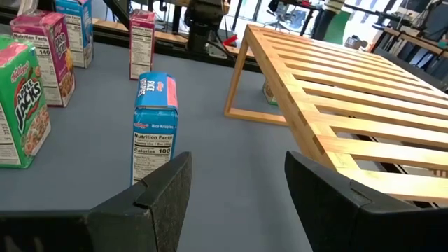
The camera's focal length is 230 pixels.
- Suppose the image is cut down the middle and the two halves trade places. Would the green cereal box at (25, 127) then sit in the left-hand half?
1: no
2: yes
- 1
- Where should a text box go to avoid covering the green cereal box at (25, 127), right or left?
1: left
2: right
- 2
